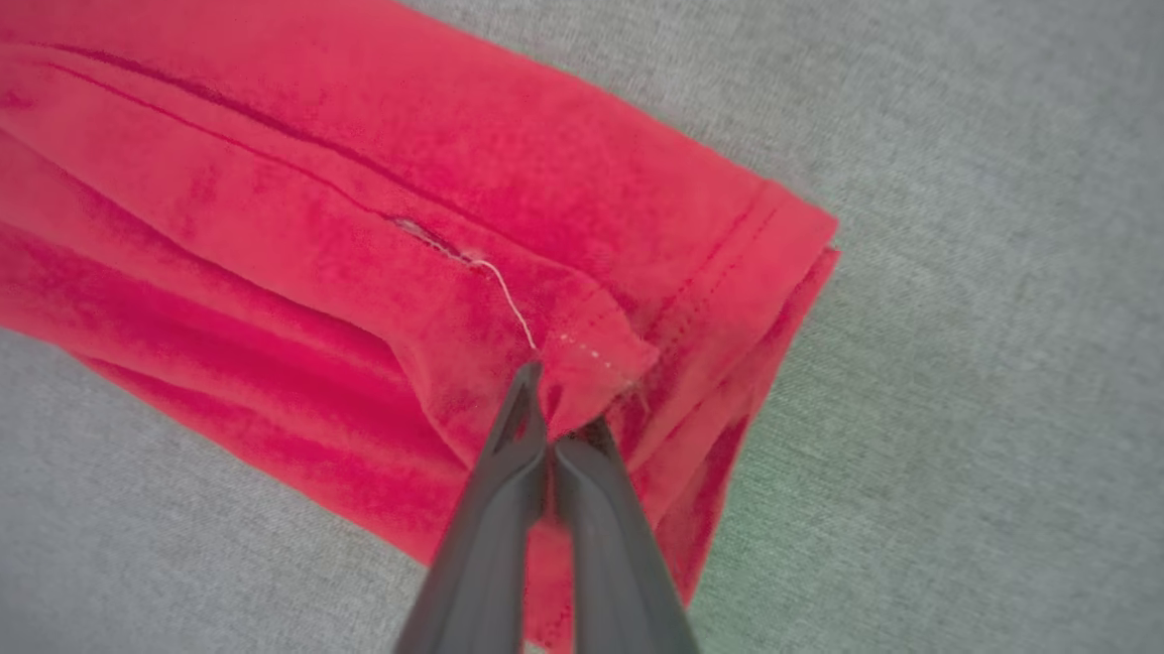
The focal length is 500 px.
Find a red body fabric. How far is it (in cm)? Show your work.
Position in the image: (242, 121)
Opposite edges: (215, 440), (409, 10)
Size in the image = √((409 − 215)² + (440 − 10)²) = 472 px
Physical size ≈ 11.7 cm
Depth = focal length × physical size ÷ size in the image = 500 × 11.7 ÷ 472 = 12.4 cm
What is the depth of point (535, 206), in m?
0.113
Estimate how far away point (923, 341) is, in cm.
11.7
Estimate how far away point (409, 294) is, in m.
0.110
